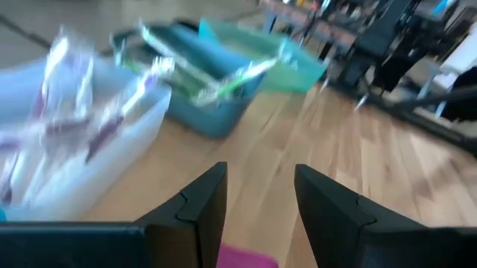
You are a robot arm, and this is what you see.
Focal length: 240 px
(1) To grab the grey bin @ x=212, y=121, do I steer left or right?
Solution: left
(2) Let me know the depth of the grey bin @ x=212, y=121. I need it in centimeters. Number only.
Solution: 31.4
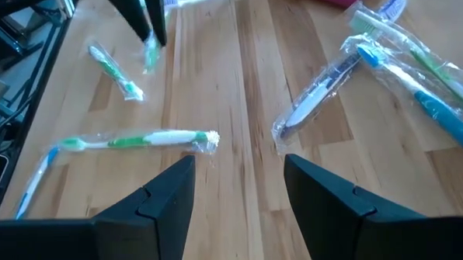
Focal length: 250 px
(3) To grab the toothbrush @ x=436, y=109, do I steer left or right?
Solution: right
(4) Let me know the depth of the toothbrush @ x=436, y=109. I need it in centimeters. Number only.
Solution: 19.2
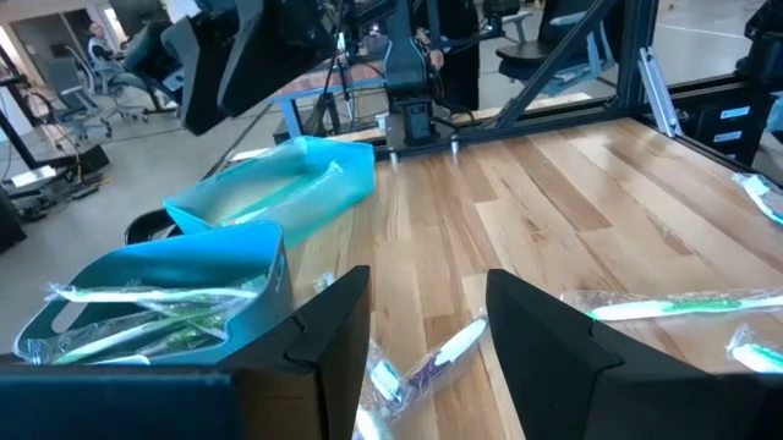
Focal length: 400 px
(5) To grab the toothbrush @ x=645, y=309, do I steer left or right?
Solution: right
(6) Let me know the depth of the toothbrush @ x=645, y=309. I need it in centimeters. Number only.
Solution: 32.3
